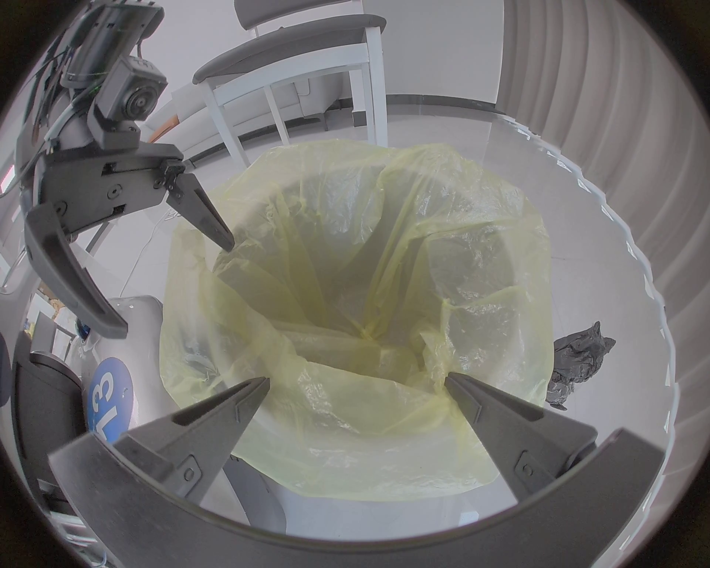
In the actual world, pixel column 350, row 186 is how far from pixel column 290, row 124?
About 1.495 meters

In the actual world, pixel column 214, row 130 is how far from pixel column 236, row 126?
About 0.197 meters

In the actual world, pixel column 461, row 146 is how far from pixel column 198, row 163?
About 2.069 meters

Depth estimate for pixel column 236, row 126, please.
About 0.915 meters

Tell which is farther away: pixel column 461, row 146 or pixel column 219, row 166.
Pixel column 219, row 166

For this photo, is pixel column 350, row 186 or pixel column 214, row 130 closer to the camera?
Pixel column 350, row 186

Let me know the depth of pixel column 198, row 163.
About 1.264 meters

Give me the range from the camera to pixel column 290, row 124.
About 1.100 meters

